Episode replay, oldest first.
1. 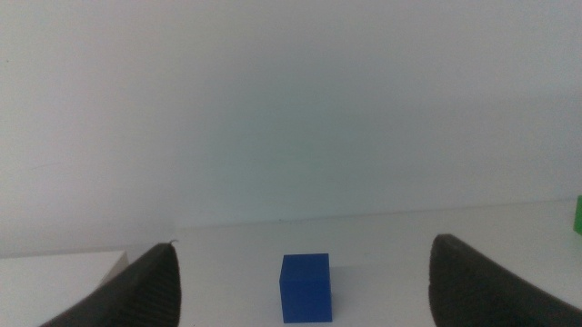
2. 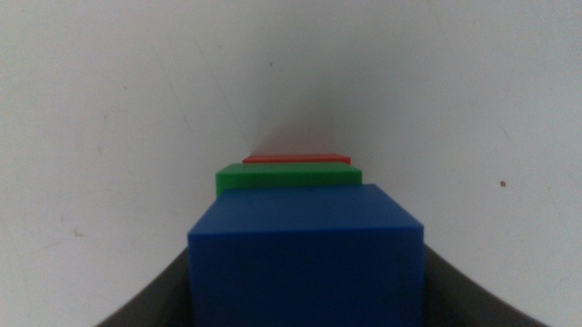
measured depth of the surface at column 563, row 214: 24.2 centimetres
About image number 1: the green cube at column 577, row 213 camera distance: 55.8 centimetres
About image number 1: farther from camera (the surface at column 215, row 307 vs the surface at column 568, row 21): the surface at column 568, row 21
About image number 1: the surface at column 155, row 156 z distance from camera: 62.7 centimetres
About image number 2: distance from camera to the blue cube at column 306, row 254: 9.1 centimetres
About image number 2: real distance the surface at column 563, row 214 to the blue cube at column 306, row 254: 21.7 centimetres
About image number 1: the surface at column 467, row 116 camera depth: 61.0 centimetres
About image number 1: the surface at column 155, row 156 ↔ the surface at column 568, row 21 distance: 62.2 centimetres
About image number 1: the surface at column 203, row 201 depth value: 65.0 centimetres
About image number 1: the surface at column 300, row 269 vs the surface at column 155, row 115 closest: the surface at column 300, row 269
